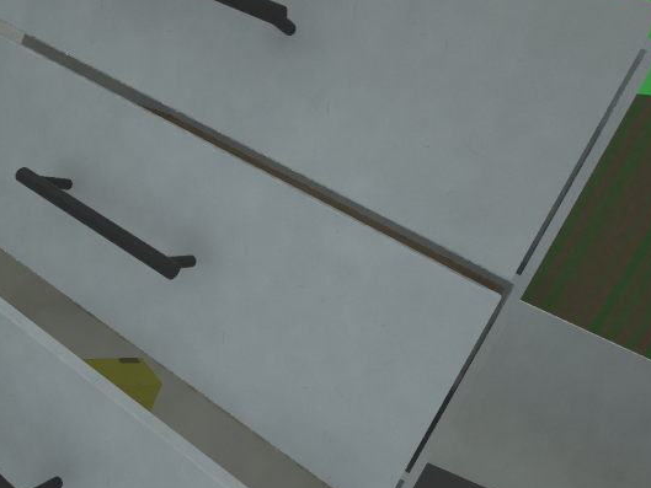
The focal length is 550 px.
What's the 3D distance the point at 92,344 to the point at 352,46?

~0.49 m

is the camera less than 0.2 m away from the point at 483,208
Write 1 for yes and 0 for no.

0

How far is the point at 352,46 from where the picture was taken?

~0.31 m

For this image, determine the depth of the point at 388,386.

~0.31 m

